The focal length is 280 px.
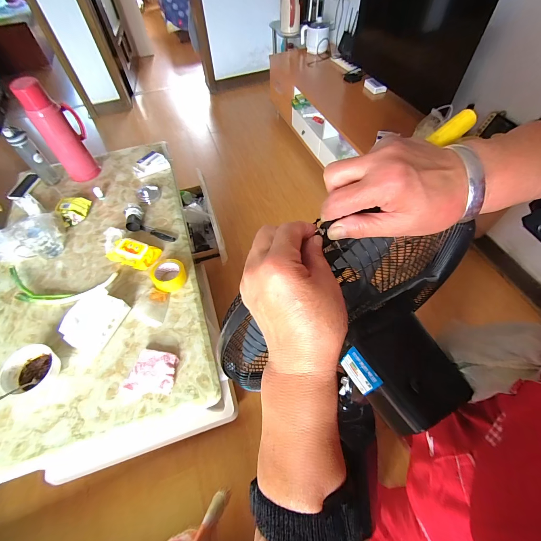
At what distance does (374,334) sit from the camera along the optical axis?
14.43 inches

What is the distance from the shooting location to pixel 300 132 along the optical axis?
1912 millimetres

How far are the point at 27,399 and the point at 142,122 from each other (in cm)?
240.5

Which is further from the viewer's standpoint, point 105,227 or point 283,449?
point 105,227

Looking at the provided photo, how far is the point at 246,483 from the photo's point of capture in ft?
3.251

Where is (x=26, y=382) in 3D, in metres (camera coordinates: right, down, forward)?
(-0.652, 0.299, 0.739)

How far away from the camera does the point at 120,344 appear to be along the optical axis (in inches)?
32.16

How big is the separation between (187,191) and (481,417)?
153.0 centimetres

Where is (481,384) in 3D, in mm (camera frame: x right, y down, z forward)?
(229, 124, 301)

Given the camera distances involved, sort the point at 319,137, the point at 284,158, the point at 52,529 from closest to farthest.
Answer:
1. the point at 52,529
2. the point at 319,137
3. the point at 284,158

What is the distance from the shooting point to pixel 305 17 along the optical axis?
83.42 inches

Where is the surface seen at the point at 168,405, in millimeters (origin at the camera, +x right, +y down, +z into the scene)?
(-267, 353, 724)

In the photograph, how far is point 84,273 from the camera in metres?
0.959

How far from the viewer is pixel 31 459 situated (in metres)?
0.682

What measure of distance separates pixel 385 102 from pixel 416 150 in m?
1.782

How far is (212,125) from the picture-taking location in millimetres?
2331

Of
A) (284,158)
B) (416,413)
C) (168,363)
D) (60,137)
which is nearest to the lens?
(416,413)

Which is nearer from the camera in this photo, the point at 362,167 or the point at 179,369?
the point at 362,167

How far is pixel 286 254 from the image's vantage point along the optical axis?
194 millimetres

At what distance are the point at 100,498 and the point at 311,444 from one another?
1.271 meters

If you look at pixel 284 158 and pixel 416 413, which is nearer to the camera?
pixel 416 413

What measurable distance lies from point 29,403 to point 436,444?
941mm

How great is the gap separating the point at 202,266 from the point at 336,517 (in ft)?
4.070
